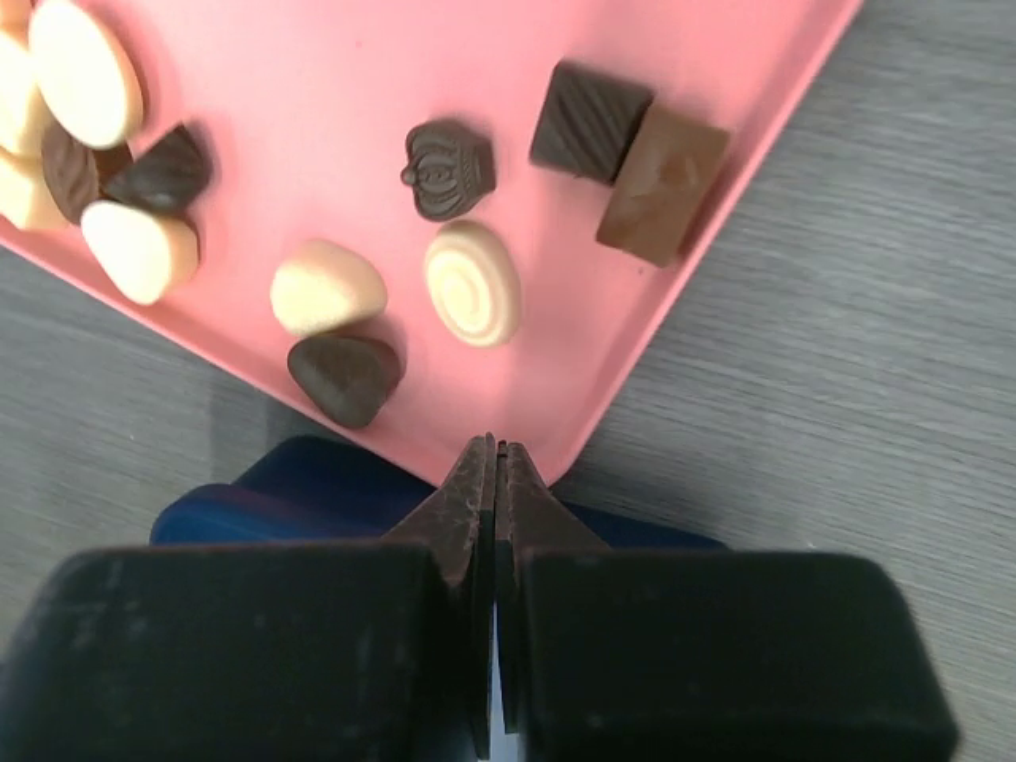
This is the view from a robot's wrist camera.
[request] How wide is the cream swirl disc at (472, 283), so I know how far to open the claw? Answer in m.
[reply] 0.027 m
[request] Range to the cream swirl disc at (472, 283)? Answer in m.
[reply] 0.180 m
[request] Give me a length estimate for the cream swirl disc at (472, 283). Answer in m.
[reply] 0.038 m
